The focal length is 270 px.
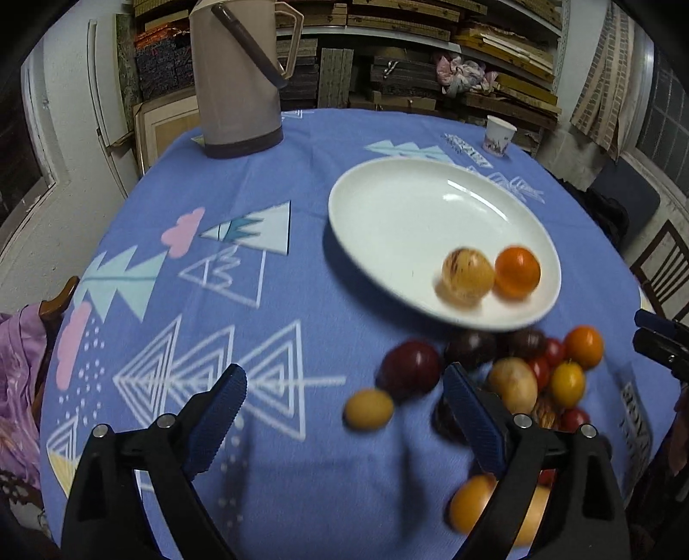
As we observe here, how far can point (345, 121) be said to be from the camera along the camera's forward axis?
0.51 metres

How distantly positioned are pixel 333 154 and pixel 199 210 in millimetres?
227

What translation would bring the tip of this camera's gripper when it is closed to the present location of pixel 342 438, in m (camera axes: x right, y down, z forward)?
(-0.002, 0.058, 0.021)

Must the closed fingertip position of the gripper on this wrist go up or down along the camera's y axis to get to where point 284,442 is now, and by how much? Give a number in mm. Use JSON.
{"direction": "down", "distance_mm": 60}

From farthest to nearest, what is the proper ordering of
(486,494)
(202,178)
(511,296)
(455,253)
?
(202,178), (511,296), (455,253), (486,494)

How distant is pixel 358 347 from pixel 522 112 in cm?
169.8

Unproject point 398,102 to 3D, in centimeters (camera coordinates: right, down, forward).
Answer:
(27.9, -101.3, 112.4)

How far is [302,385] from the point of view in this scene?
172 millimetres

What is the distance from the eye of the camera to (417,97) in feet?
3.61

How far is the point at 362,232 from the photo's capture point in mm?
253

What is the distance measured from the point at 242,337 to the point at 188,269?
10.3 cm

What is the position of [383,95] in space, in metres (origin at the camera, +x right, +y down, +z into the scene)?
(0.196, -1.036, 1.096)

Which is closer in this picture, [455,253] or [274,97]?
[455,253]

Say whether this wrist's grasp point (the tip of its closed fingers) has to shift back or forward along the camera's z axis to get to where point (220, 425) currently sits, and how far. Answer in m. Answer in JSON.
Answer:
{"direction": "back", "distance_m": 0.049}

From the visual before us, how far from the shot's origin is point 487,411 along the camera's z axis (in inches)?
2.91

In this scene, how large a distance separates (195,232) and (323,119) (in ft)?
1.38

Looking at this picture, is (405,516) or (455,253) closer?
(405,516)

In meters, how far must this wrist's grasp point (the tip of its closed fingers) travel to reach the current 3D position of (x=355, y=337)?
0.07

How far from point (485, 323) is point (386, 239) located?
0.13 metres

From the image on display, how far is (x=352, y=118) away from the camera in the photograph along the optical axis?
1.712 ft

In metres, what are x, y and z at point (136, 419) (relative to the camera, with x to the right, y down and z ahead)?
(-0.158, 0.095, 0.136)

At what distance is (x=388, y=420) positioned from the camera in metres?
0.15

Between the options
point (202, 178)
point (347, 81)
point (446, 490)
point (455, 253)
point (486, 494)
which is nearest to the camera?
point (486, 494)

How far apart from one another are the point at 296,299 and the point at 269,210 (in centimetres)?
13.3

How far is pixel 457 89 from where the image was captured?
3.185 feet

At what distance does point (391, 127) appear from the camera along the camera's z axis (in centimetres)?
50.6

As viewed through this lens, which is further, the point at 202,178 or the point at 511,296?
the point at 202,178
